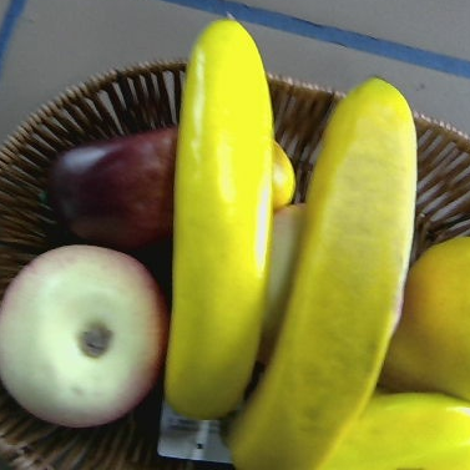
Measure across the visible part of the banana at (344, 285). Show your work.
Physical size: about 3.9 cm
Edge pixels: (295, 270), (399, 302)
Size in pixels = sqrt((399 - 295)^2 + (302 - 270)^2) = 109 px
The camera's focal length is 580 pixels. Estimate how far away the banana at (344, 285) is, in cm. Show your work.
Depth = focal length * physical size / size in pixels = 580 * 3.9 / 109 = 20.8 cm
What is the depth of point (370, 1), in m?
0.34
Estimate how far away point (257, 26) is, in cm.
34.0
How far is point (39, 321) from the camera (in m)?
0.24
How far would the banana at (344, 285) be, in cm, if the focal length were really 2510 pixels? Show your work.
Depth = focal length * physical size / size in pixels = 2510 * 3.9 / 109 = 89.8 cm
